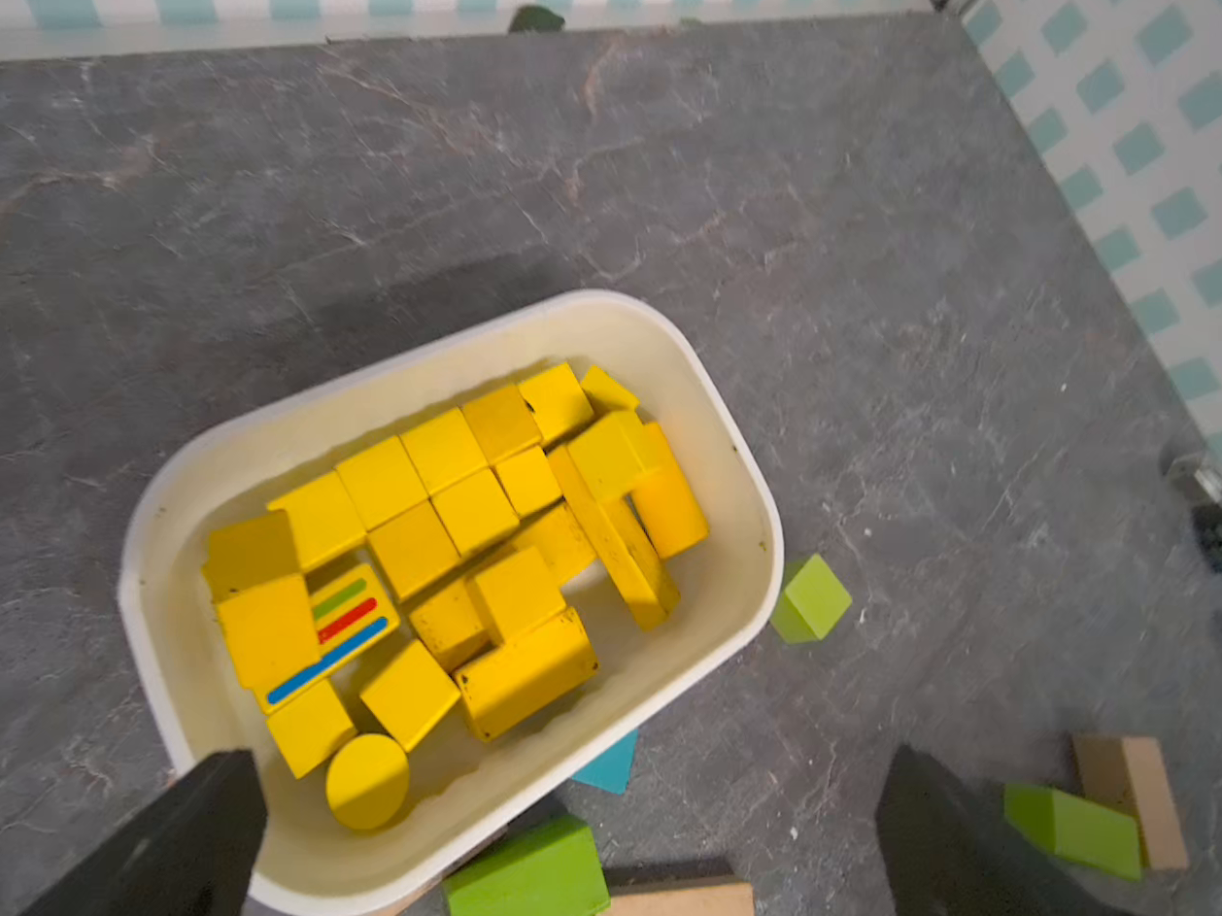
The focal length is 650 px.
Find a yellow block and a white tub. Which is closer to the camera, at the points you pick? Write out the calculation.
Yellow block: at (547, 662), depth ≈ 27.7 cm
White tub: at (326, 872), depth ≈ 21.6 cm
Comparison: 21.6 < 27.7
Answer: white tub
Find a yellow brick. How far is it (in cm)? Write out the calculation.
Location: (385, 488)
Edges: (365, 450), (398, 515)
Apparent span = sqrt((398 - 365)^2 + (515 - 450)^2) = 73 px
Physical span ≈ 3.0 cm
Depth = focal length * physical span / apparent span = 650 * 3.0 / 73 = 26.7 cm
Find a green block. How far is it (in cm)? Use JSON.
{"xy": [533, 889], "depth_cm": 25.1}
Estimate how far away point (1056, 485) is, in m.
0.443
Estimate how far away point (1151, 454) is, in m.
0.485
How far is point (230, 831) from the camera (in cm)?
9.0
